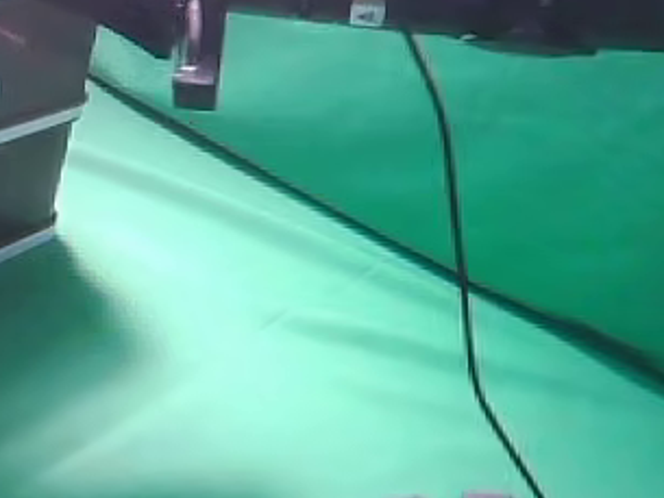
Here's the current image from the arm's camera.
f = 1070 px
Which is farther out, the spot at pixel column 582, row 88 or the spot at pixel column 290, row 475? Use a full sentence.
Seen from the camera, of the spot at pixel column 582, row 88 and the spot at pixel column 290, row 475 the further one is the spot at pixel column 582, row 88.
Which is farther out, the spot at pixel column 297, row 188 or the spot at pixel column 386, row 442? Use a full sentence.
Seen from the camera, of the spot at pixel column 297, row 188 and the spot at pixel column 386, row 442 the further one is the spot at pixel column 297, row 188.
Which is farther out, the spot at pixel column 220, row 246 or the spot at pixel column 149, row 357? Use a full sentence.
Seen from the camera, of the spot at pixel column 220, row 246 and the spot at pixel column 149, row 357 the further one is the spot at pixel column 220, row 246.
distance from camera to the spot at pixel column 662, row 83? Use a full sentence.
The range from the camera to the spot at pixel column 662, row 83 is 27.5 in.
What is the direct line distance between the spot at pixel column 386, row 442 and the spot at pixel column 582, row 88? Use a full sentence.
Going straight from the spot at pixel column 386, row 442 to the spot at pixel column 582, row 88 covers 10.9 in.
